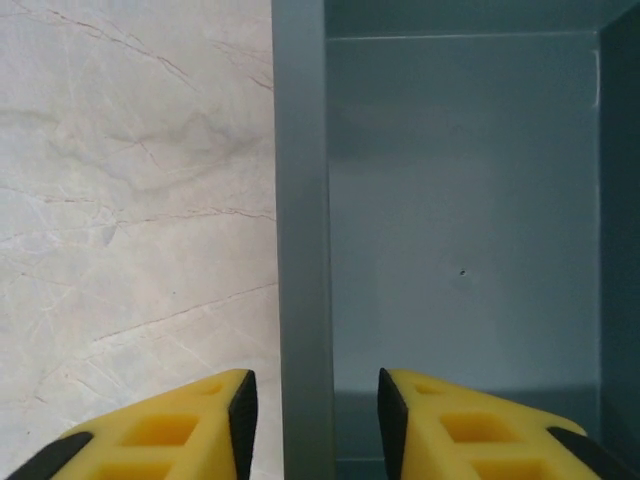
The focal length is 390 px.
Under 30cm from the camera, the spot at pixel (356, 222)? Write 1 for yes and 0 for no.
1
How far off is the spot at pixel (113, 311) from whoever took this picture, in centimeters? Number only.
19.0
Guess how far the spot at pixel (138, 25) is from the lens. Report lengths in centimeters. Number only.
18.7
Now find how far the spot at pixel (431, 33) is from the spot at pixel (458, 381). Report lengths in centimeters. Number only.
16.4
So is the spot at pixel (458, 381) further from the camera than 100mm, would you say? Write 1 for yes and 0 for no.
1
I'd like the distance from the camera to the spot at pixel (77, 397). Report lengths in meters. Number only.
0.192
